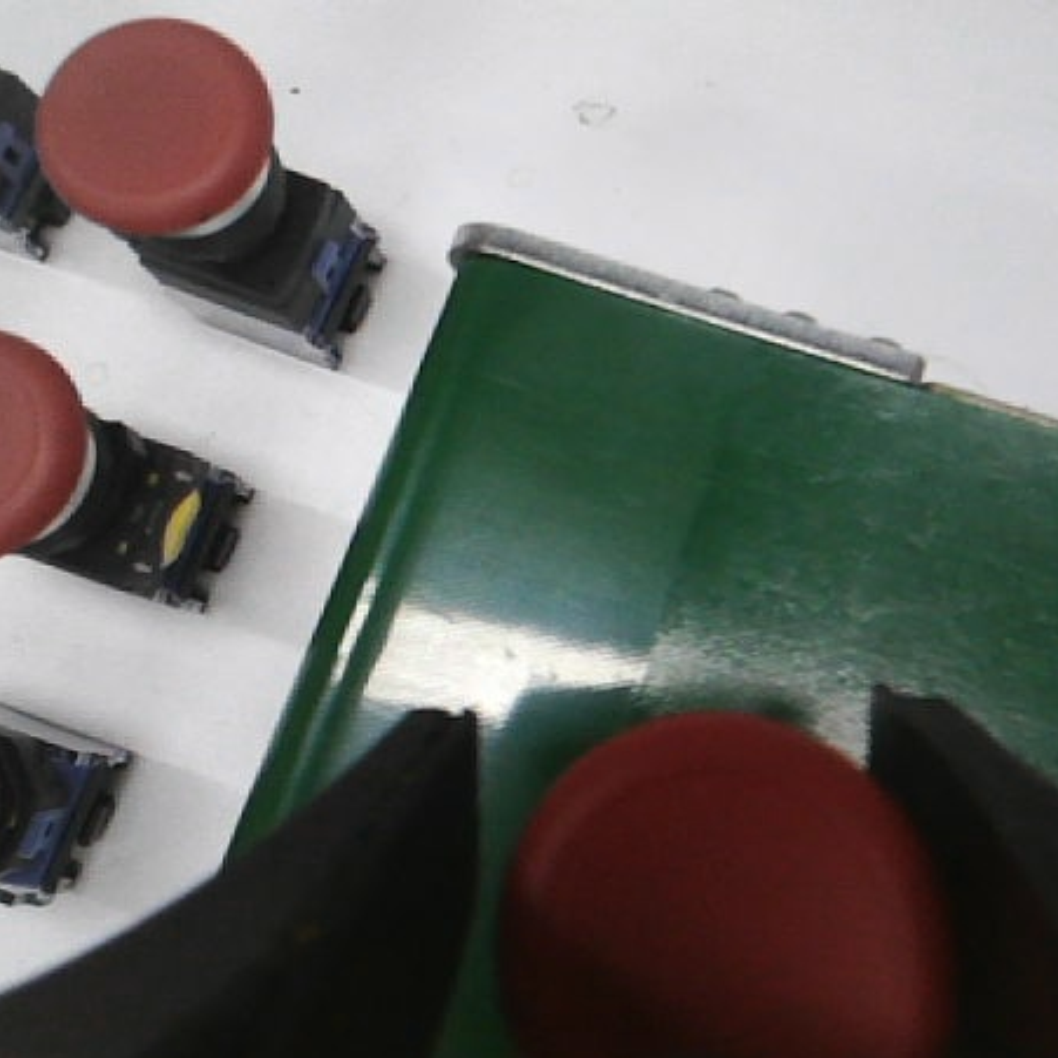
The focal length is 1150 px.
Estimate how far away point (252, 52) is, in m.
0.27
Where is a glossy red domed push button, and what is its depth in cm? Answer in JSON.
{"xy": [723, 897], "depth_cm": 9.7}
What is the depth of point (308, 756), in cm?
17.3
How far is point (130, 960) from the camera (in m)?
0.07
